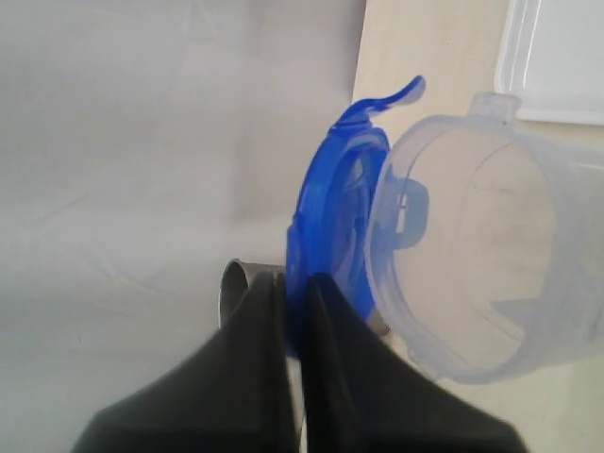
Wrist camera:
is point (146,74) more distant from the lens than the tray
Yes.
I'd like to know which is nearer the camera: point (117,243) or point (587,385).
The closer one is point (587,385).
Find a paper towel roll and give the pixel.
No paper towel roll in view, so I can't say.
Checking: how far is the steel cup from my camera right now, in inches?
Close to 17 in.
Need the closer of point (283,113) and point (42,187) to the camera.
Point (42,187), I think.
